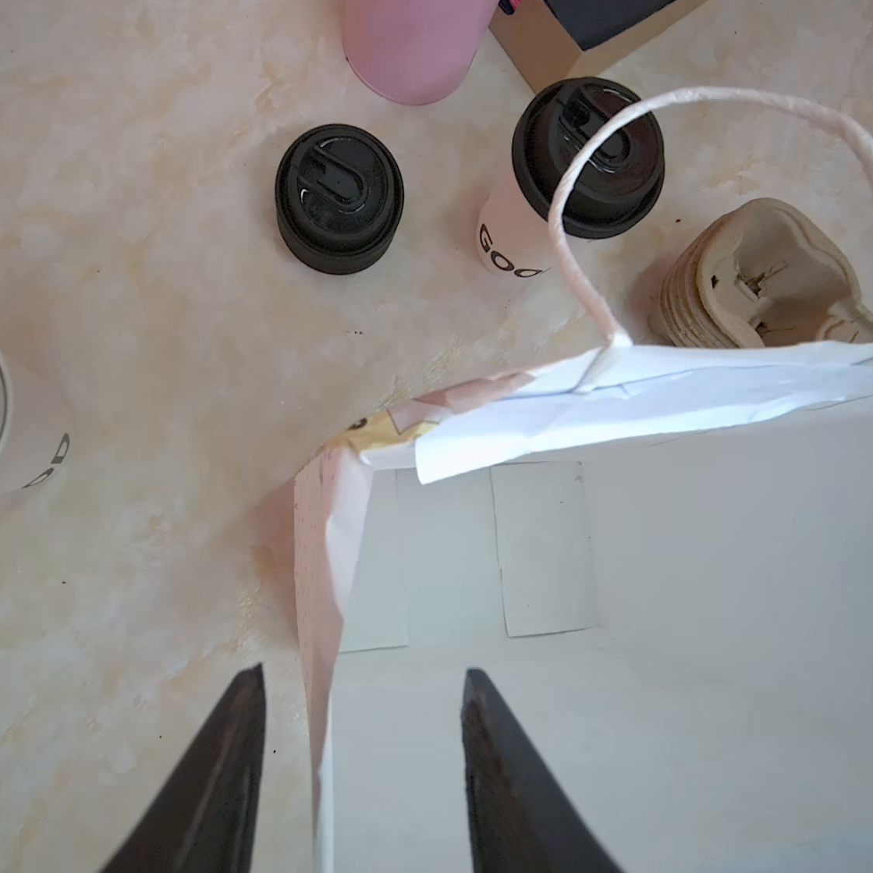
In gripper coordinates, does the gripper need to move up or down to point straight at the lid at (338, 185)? up
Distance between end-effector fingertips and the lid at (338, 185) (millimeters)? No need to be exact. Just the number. 311
